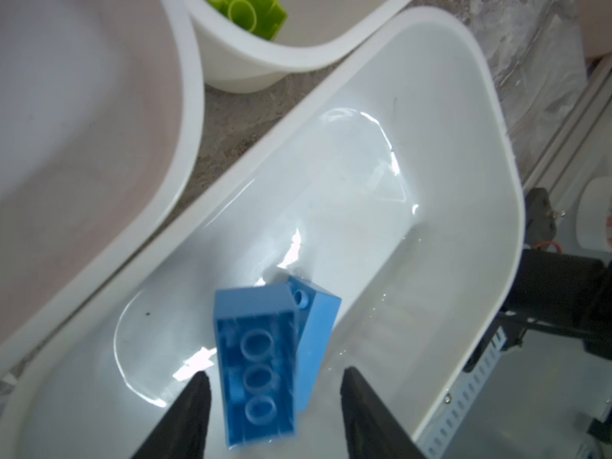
Q1. Which of these two is further from the camera: pixel (397,344), pixel (134,442)?
A1. pixel (397,344)

Q2. Is pixel (162,433) or is pixel (13,111) the farther one from the camera?
A2. pixel (13,111)

Q3. how far between pixel (162,433) and pixel (13,111)
Use meters. Leave out the unit.
A3. 0.127

Q4. Depth of pixel (150,393) from the viewer? Use meters. Leave out the unit.
A4. 0.127

Q5. Tell me the distance from the camera to pixel (393,149). Use meters. Leave out the unit.
A5. 0.196

Q6. I'd like the distance from the camera to pixel (317,420). Use meters. Leave out the unit.
A6. 0.164

